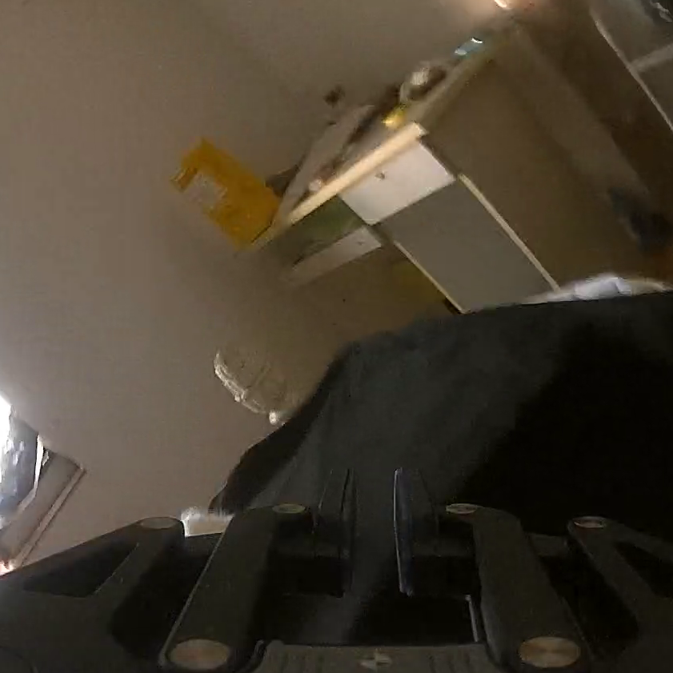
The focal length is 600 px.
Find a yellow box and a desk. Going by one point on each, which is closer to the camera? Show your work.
Yellow box: pixel (222, 191), depth ≈ 144.7 cm
Desk: pixel (422, 191), depth ≈ 109.4 cm
Compare the depths: 109.4 < 144.7
Closer to the camera: desk
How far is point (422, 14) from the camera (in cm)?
125.5
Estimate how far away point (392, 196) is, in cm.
114.0
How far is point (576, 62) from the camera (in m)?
1.10
